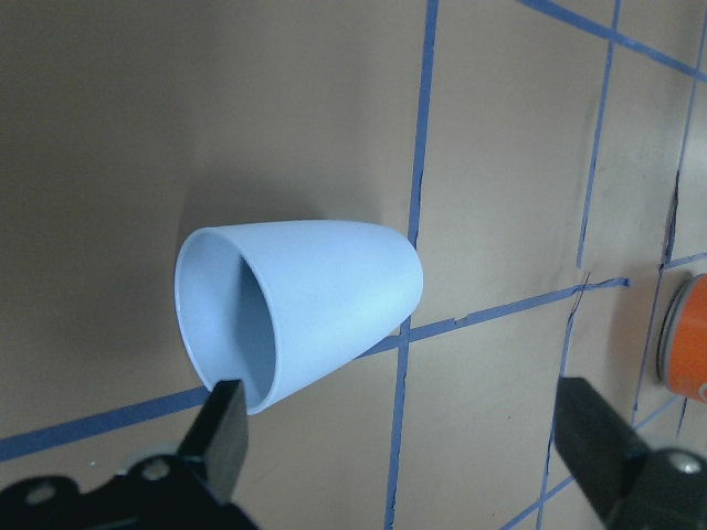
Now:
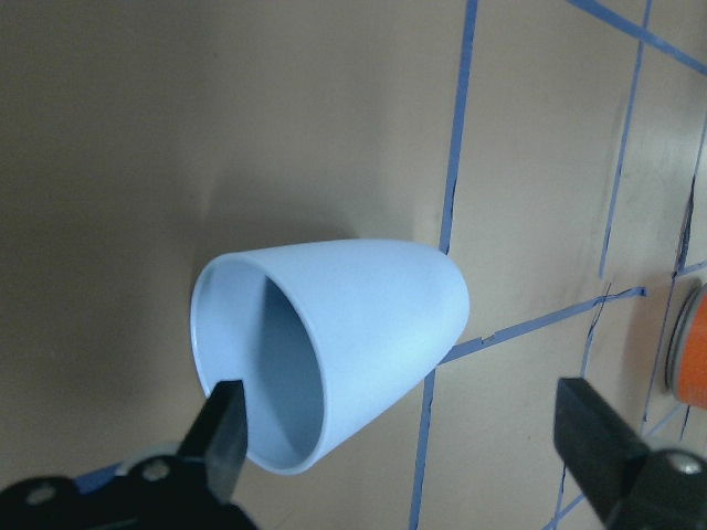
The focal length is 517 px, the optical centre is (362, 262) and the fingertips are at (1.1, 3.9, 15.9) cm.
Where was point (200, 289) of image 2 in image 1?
[182, 260]
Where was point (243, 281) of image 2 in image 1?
[220, 253]
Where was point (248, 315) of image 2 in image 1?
[225, 284]
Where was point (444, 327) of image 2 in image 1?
[398, 303]
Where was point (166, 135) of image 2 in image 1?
[159, 122]
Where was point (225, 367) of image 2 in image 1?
[207, 330]
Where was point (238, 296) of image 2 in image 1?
[216, 267]
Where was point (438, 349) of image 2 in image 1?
[389, 323]
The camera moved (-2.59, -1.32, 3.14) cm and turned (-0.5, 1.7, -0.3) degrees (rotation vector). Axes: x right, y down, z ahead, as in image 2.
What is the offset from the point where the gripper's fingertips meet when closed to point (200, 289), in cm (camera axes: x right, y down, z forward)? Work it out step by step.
Same point in image 1: (182, 260)
Lens distortion: small
With the camera's turn undone = (182, 260) rotated by (0.5, -1.7, 0.3) degrees = (165, 254)
Parallax in x = 165 - 200 = -35 px
Pixels from centre = 165 - 362 = -197 px
Depth = (focal length × move right - pixels from centre × move ahead) / parallax = (517 × (-2.59) - (-197) × 3.14) / (-35) = (-1339.03 - (-618.58)) / (-35) = -720.45 / (-35) = 20.6 cm
Right of the camera = (x - centre x) × depth / focal length = (200 - 362) × 20.6 / 517 = -6.5 cm
Down from the camera = (y - centre y) × depth / focal length = (289 - 262) × 20.6 / 517 = 1.1 cm
From the fingertips = (right, down, depth) - fingertips = (-6.5, 1.1, 20.6) - (1.1, 3.9, 15.9) = (-7.6, -2.8, 4.7) cm
Between the fingers? no
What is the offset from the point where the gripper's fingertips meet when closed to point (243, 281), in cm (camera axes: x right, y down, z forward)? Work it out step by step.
Same point in image 1: (220, 253)
Lens distortion: small
With the camera's turn undone = (220, 253) rotated by (0.5, -1.7, 0.3) degrees = (203, 248)
Parallax in x = 203 - 243 = -40 px
Pixels from centre = 203 - 362 = -159 px
Depth = (focal length × move right - pixels from centre × move ahead) / parallax = (517 × (-2.59) - (-159) × 3.14) / (-40) = (-1339.03 - (-499.26)) / (-40) = -839.77 / (-40) = 21.0 cm
Right of the camera = (x - centre x) × depth / focal length = (243 - 362) × 21.0 / 517 = -4.8 cm
Down from the camera = (y - centre y) × depth / focal length = (281 - 262) × 21.0 / 517 = 0.8 cm
From the fingertips = (right, down, depth) - fingertips = (-4.8, 0.8, 21.0) - (1.1, 3.9, 15.9) = (-5.9, -3.1, 5.1) cm
Between the fingers? no
